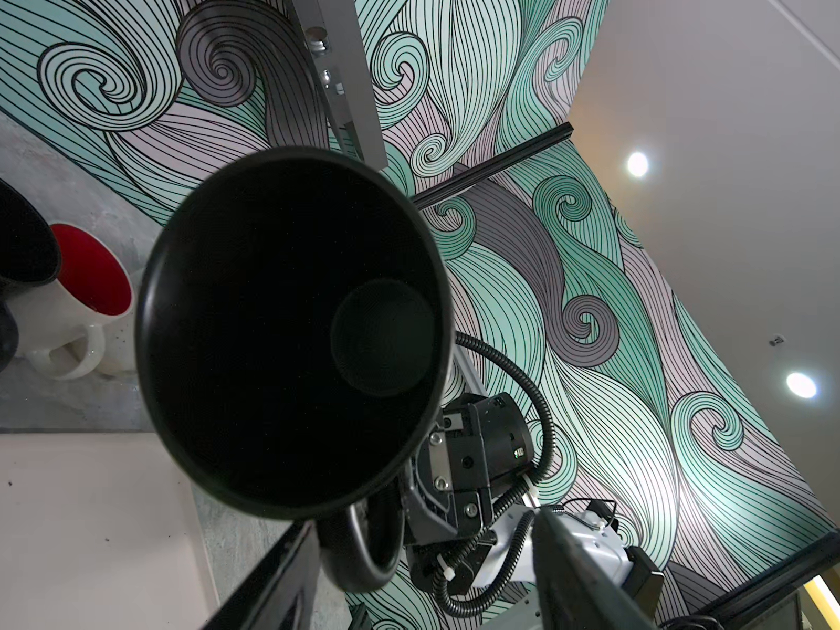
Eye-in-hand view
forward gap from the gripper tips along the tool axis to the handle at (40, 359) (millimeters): 196
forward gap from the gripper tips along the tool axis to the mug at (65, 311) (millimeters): 192
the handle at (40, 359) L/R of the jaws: left
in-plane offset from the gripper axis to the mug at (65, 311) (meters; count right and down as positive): (-0.275, 0.026)
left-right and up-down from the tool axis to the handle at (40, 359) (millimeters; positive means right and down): (-320, 70)
